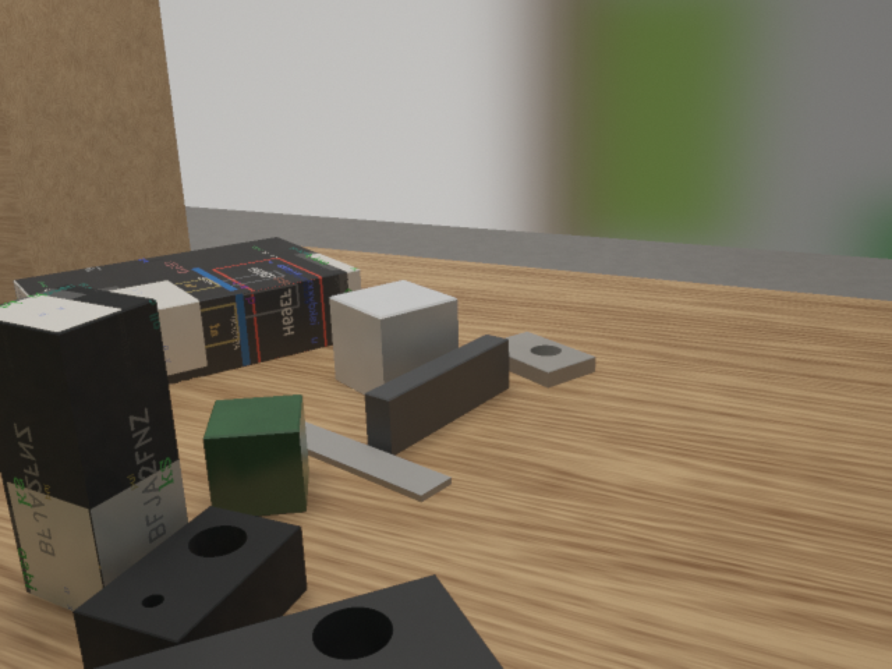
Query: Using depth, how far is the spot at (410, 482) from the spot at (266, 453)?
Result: 7.4 centimeters
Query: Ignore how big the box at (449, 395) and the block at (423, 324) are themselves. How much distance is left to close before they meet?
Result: 1.4 centimeters
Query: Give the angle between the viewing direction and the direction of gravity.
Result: 71 deg
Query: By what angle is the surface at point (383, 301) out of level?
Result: 0 deg
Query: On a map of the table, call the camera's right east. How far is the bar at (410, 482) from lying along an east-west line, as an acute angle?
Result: 40 deg
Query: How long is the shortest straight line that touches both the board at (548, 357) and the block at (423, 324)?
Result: 3.8 centimeters
